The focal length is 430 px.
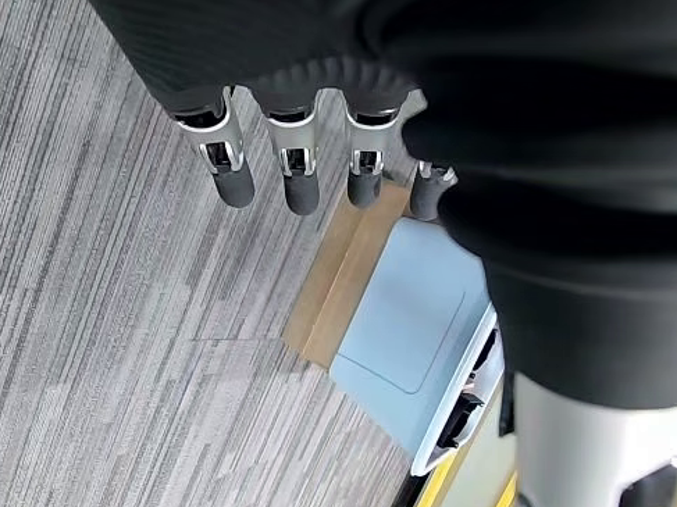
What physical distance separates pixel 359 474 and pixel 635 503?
1713 mm

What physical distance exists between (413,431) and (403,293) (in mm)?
246

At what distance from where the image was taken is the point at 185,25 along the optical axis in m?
0.076

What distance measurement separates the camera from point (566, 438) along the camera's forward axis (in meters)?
0.066

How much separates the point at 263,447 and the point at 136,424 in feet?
1.309

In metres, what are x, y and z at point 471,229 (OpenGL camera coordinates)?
(0.020, 0.003, -0.068)

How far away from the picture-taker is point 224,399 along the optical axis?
0.870m

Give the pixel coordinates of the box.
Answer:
(414, 327)

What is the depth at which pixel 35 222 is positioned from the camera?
0.510m

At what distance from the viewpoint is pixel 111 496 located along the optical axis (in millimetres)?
741

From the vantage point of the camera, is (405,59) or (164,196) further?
(164,196)

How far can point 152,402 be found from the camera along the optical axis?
73.5cm

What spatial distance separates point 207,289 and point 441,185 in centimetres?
63.8

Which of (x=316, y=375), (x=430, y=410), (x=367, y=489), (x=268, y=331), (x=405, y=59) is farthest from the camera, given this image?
(x=367, y=489)

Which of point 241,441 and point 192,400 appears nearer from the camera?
point 192,400

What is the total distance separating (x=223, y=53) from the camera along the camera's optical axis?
0.082 meters

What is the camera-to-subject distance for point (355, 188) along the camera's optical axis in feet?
0.616

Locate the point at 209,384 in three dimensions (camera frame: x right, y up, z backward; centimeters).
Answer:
(-25.2, -25.5, -82.0)
